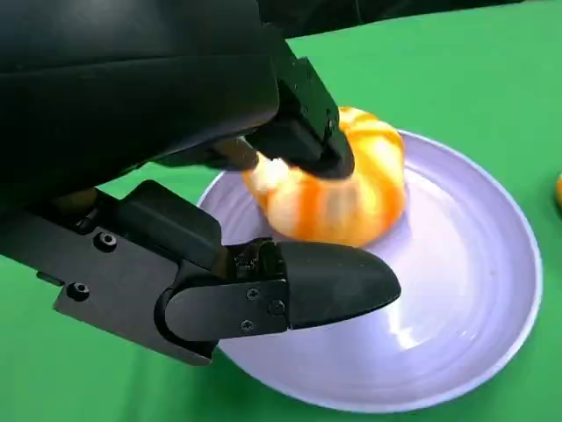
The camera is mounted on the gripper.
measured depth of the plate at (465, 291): 19.1 cm
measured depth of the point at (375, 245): 21.6 cm
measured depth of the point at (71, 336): 20.2 cm
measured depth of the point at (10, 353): 19.9 cm
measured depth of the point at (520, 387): 16.1 cm
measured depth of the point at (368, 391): 16.1 cm
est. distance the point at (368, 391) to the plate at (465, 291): 7.9 cm
